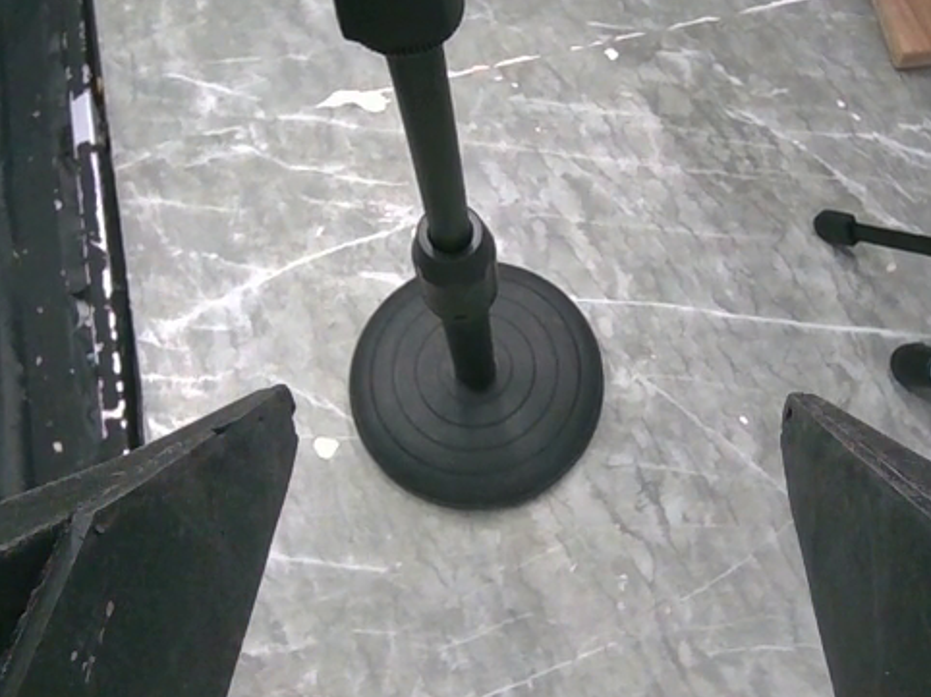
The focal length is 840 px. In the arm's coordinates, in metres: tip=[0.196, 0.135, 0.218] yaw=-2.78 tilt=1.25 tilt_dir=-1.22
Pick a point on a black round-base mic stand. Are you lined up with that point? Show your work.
Black round-base mic stand: at (478, 375)
Spot straight below the gripper: (530, 543)
Gap right in the image: about -0.022 m
Gap up in the image: about 0.063 m
Image right, in the arm's axes = (cos(yaw), sin(yaw)) = (cos(-2.78), sin(-2.78)) = (-0.935, -0.354)
Image up, in the arm's axes = (-sin(yaw), cos(yaw)) = (0.354, -0.935)
Move = gap right * image right + gap up * image up = -0.022 * (-0.935, -0.354) + 0.063 * (0.354, -0.935) = (0.043, -0.051) m
Target = tip + move = (0.196, 0.135) + (0.043, -0.051) = (0.239, 0.084) m
Distance to move = sqrt(0.043^2 + (-0.051)^2) = 0.067 m
Lined up (within 0.02 m)? 0.067 >= 0.02, so no
